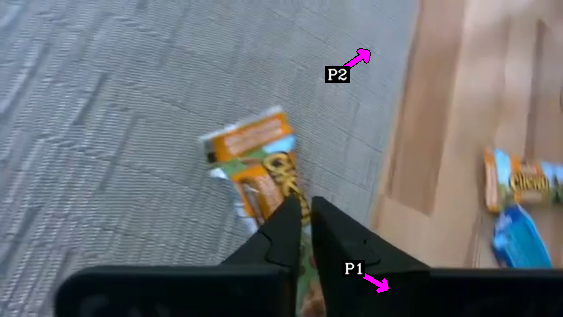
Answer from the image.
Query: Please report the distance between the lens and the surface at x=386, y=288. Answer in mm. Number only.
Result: 47
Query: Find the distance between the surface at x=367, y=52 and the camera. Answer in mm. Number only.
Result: 173
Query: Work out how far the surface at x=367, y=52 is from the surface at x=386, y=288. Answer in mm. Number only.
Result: 157
